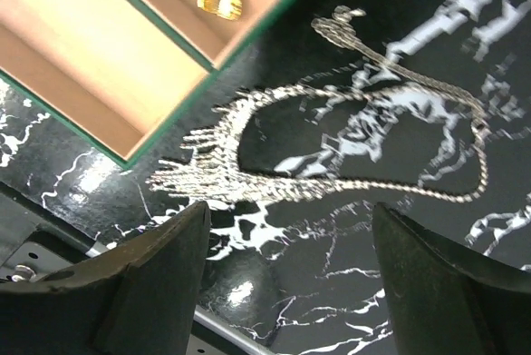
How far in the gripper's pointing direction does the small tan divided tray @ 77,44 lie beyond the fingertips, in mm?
52mm ahead.

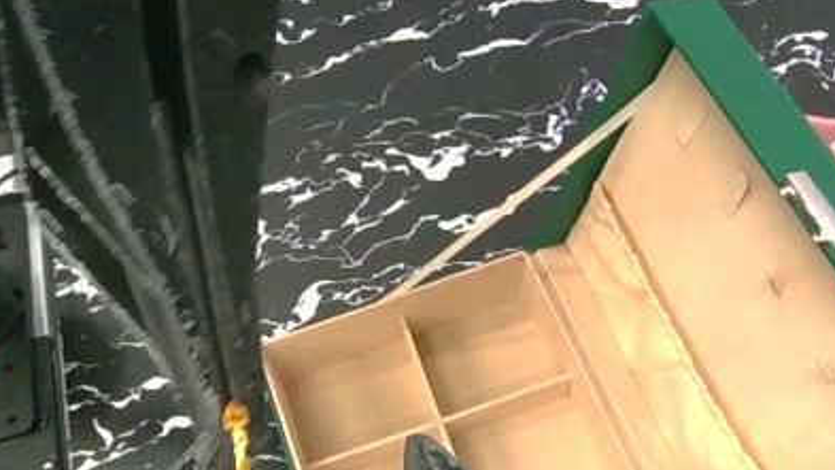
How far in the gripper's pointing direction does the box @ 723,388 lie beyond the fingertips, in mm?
145mm ahead.

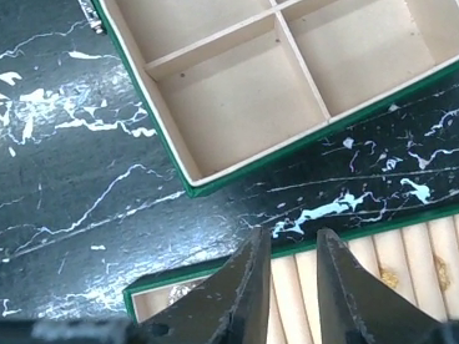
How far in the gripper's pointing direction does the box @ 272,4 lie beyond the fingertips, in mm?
165mm ahead.

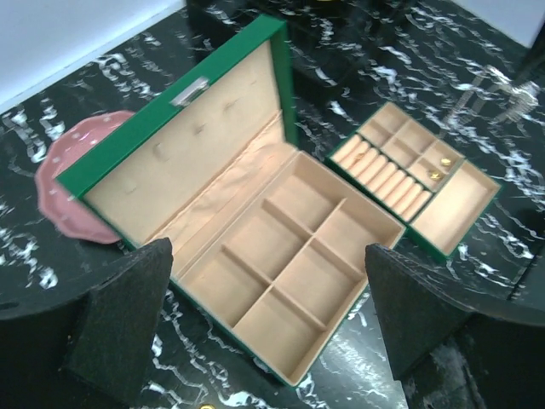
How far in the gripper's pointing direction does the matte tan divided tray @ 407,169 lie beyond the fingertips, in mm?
273mm ahead.

